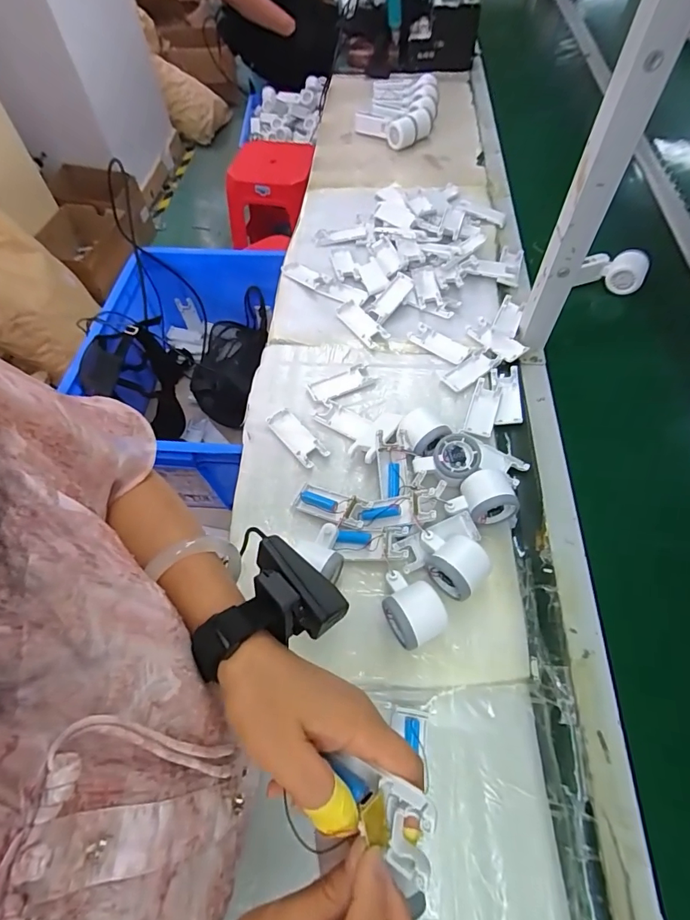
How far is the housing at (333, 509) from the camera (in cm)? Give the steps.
Edges: (292, 505), (363, 523)
Physical span ≈ 9.4 cm
Span in the image = √((363 - 292)² + (523 - 505)²) = 73 px
Focal length ≈ 450 px
Distance from the camera = focal length · physical span / span in the image = 450 · 9.4 / 73 = 57.9 cm
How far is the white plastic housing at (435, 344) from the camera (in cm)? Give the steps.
Edges: (411, 332), (464, 360)
Physical span ≈ 9.7 cm
Span in the image = √((464 - 411)² + (360 - 332)²) = 60 px
Distance from the camera = focal length · physical span / span in the image = 450 · 9.7 / 60 = 72.8 cm
